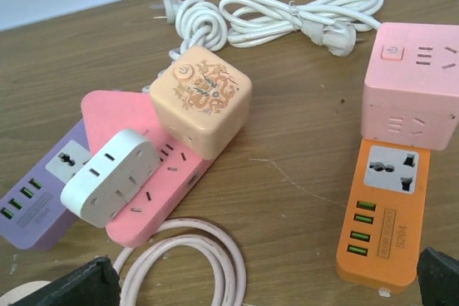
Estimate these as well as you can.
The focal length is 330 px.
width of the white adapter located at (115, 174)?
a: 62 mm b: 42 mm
a
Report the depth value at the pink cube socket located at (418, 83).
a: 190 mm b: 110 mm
a
